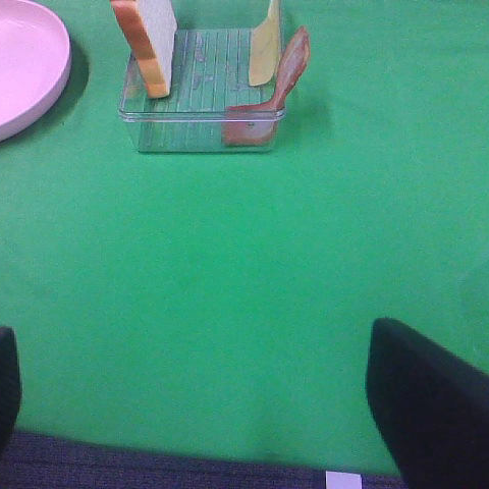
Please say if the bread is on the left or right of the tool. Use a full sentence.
The bread lies to the gripper's left.
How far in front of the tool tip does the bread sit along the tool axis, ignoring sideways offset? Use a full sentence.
Moving straight along its axis, the tool tip reaches the level of the bread after 35.0 centimeters.
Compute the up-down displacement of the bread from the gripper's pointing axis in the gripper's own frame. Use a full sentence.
Viewed through the wrist-mounted camera, the bread is displaced vertically from the gripper's boresight by 8.0 centimeters up.
